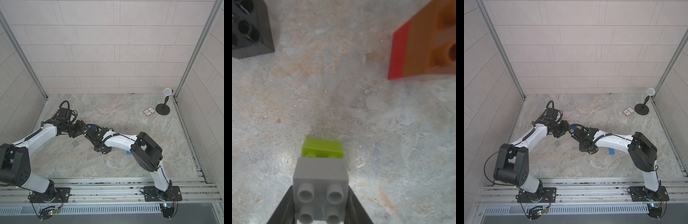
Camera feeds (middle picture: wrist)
### i need the depth for the grey brick at (320, 174)
Report lengths in cm.
The grey brick at (320, 174) sits 7.3 cm from the camera.

### i need the depth for the point at (290, 81)
Report lengths in cm.
The point at (290, 81) sits 10.1 cm from the camera.

### i need the depth for the point at (329, 165)
Report lengths in cm.
The point at (329, 165) sits 8.1 cm from the camera.

### i need the depth for the point at (274, 57)
Report lengths in cm.
The point at (274, 57) sits 9.7 cm from the camera.

### i need the depth for the point at (401, 191)
Report lengths in cm.
The point at (401, 191) sits 13.1 cm from the camera.

### i need the depth for the point at (423, 103)
Report lengths in cm.
The point at (423, 103) sits 12.0 cm from the camera.

### How much distance separates the camera from the point at (375, 140), in cm?
The camera's distance to the point at (375, 140) comes out to 12.0 cm.

### please estimate depth for the point at (337, 108)
Report lengths in cm.
The point at (337, 108) appears at a camera distance of 11.0 cm.

